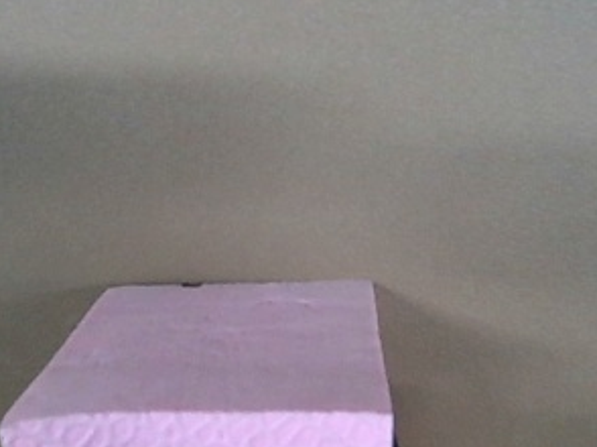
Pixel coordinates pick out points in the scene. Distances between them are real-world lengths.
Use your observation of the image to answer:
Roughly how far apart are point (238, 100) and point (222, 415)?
7.5cm

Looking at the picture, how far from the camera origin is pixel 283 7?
162 millimetres

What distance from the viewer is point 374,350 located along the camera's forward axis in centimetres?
13.9

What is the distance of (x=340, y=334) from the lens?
0.146m

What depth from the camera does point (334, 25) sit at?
162 mm

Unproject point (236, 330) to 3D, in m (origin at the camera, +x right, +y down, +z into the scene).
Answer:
(-0.012, 0.020, 0.150)

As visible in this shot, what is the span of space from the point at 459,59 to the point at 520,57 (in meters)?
0.012

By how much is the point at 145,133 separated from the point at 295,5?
43 millimetres

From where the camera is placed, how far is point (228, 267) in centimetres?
17.9

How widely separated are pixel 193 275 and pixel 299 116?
0.044 m

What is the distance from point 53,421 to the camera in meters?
0.118

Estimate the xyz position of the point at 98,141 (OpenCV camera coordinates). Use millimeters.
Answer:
(-45, -18, 174)

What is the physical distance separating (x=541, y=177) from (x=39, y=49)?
11.2 cm

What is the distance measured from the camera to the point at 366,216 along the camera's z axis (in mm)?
173

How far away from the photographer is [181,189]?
0.575 ft

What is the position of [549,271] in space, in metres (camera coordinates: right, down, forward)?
(0.054, 0.010, 0.173)

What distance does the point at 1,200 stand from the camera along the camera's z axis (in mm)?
180
